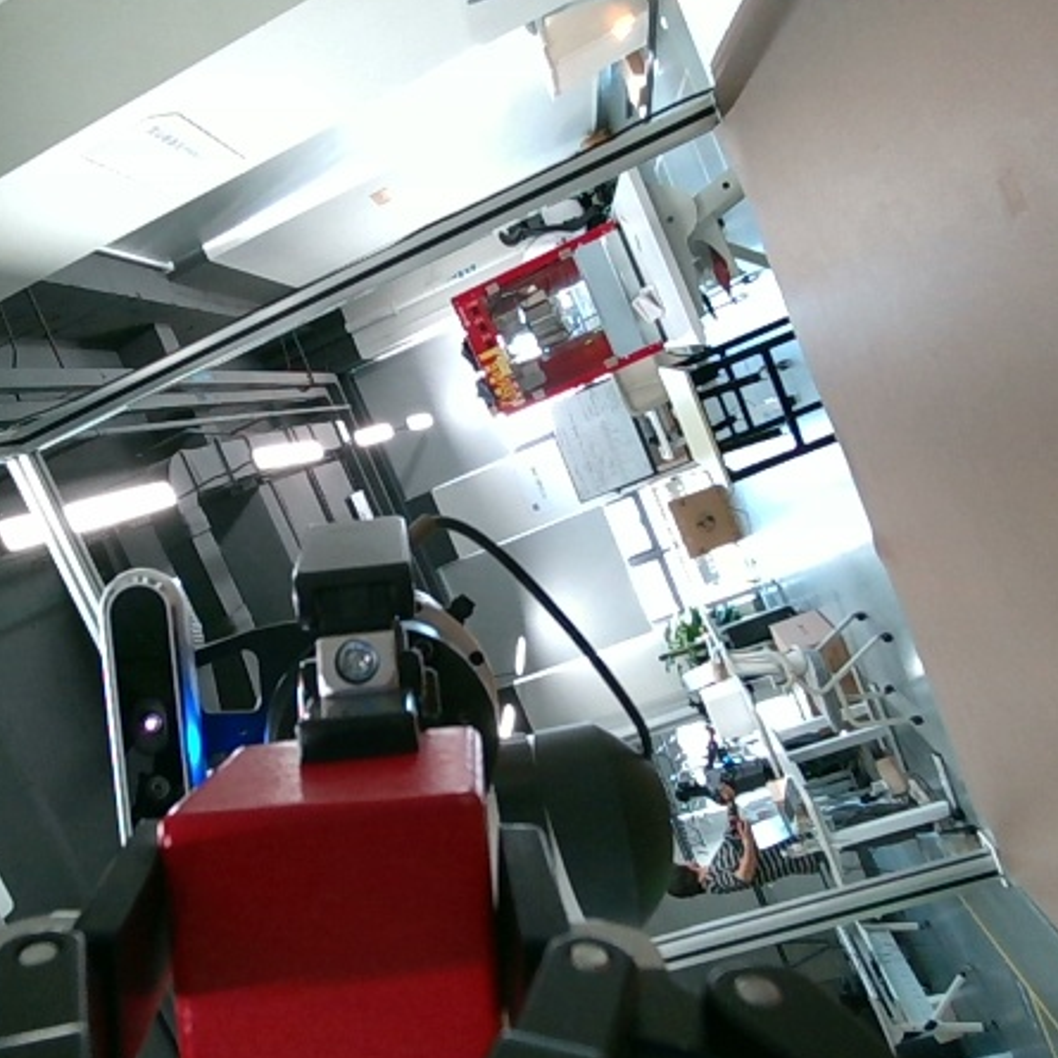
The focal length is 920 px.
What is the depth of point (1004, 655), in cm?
97.3
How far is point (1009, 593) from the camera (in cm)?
88.5
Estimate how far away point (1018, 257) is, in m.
0.62
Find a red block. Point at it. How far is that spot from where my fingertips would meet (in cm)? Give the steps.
Where the fingertips would meet: pixel (347, 874), depth ≈ 16.4 cm
Red block: pixel (331, 885), depth ≈ 13.7 cm
Ahead = object depth - fingertip depth = 13.7 - 16.4 = -2.7 cm
Right of the fingertips ≈ -0.1 cm
Down from the fingertips ≈ -0.8 cm
Straight-line distance = √(ahead² + right² + down²) = √((-2.7)² + (-0.1)² + (-0.8)²) = 2.8 cm
